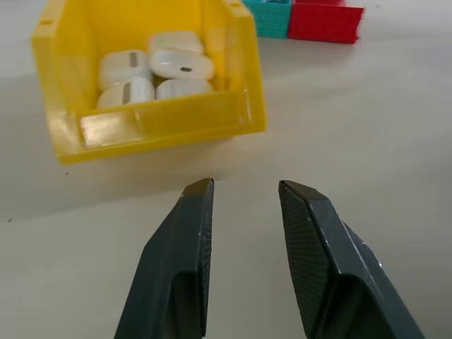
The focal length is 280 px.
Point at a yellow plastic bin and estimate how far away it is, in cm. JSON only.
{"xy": [198, 123], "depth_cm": 15.5}
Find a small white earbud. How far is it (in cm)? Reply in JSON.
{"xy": [118, 66], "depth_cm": 20.1}
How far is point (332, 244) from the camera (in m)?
0.061
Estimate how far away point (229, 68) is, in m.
0.174
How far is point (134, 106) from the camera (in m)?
0.147
